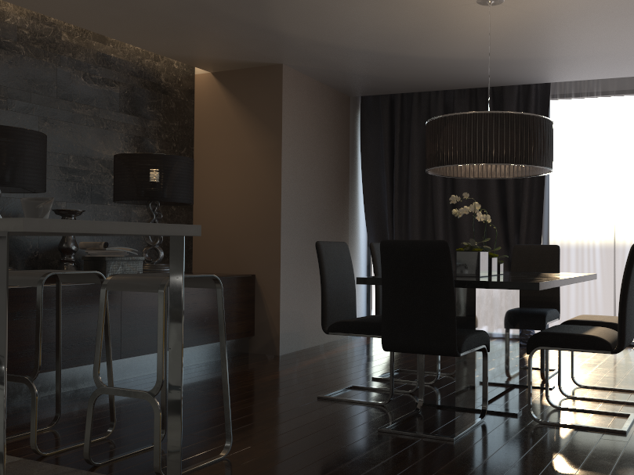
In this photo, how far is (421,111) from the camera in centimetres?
710

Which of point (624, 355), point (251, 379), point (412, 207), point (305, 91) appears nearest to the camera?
point (251, 379)

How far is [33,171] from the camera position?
4.49 metres

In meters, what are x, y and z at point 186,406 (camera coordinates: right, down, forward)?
(-0.74, 0.97, 4.12)

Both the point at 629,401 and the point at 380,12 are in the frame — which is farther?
the point at 380,12

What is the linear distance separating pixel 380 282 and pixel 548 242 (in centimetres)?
350

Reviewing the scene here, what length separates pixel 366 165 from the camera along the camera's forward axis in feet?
24.3

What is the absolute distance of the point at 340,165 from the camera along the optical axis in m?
7.01

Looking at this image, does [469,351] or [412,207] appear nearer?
[469,351]

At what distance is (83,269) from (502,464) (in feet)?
11.8

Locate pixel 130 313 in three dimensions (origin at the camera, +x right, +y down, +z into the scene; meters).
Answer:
(-1.27, 0.52, 4.99)

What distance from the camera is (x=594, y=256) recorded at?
6392mm

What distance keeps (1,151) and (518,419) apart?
10.9 ft

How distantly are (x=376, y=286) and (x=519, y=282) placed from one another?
162cm

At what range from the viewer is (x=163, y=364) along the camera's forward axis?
2827 millimetres

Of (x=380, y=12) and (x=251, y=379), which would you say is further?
(x=251, y=379)

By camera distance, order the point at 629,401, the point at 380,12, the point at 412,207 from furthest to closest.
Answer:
the point at 412,207
the point at 380,12
the point at 629,401

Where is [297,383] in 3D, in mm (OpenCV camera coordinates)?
(-128, 991, 4732)

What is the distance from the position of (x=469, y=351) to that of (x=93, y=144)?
3.55m

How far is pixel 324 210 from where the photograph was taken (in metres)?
6.69

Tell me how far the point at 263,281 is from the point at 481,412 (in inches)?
112

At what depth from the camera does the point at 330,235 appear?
6.81m

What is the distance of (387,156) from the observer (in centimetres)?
724
